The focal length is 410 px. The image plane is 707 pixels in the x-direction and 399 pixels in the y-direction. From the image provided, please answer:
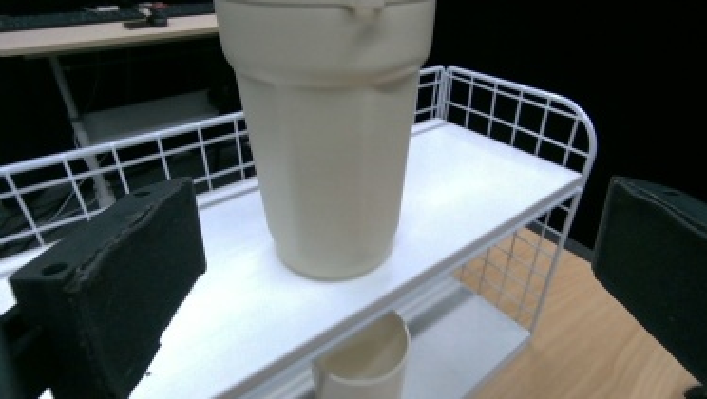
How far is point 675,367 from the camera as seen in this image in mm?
398

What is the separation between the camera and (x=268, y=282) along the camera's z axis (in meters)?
0.222

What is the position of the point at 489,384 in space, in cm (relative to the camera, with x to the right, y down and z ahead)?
(13.0, 17.7, 38.6)

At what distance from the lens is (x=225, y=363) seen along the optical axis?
0.180 meters

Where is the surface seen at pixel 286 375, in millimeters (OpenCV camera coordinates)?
(-30, 79, 186)

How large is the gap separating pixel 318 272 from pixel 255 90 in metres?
0.097

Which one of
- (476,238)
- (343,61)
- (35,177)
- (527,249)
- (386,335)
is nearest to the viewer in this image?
(343,61)

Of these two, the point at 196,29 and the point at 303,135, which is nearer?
the point at 303,135

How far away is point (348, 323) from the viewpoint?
0.202m

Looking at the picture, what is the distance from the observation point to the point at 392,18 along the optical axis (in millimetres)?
154

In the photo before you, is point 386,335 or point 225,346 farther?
point 386,335

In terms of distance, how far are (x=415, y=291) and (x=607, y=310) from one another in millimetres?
358

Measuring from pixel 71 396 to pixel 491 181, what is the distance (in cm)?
28.8

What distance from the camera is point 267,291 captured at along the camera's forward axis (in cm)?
21.5

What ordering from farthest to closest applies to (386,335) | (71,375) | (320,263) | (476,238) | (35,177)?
(35,177), (386,335), (476,238), (320,263), (71,375)

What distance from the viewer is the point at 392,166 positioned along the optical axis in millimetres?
195

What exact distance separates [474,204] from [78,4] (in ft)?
6.469

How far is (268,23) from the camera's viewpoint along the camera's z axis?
15.4cm

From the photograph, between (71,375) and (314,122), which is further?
(314,122)

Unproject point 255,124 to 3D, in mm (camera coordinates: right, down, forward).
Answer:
(-44, -34, 187)

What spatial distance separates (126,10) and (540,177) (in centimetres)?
169.0

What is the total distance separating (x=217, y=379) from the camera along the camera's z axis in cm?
17.3

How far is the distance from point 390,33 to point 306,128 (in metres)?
0.050
